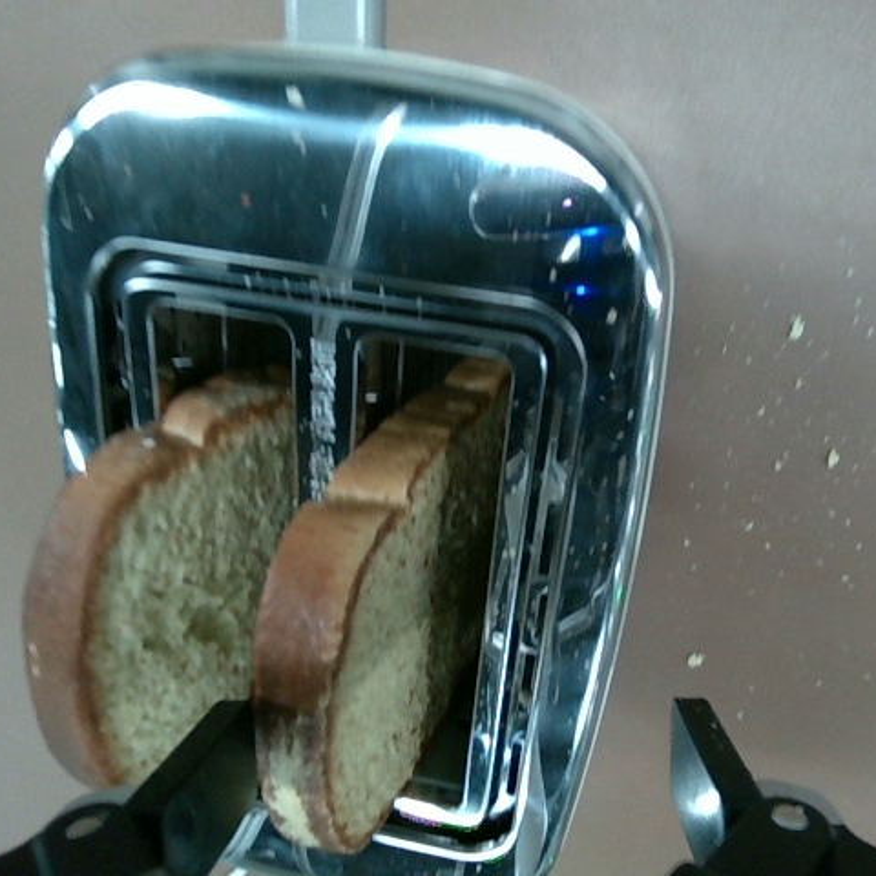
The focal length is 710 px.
Compute the depth of the toaster at [360, 219] in camera coordinates. Use centimetres.
14.6 centimetres.
I'm aiming for the toaster at [360, 219]: left or right from here?
Left.
In the camera on the hand, the toaster at [360, 219] is how much up or down from the gripper center line? Use centimetres.
11.0 centimetres up.
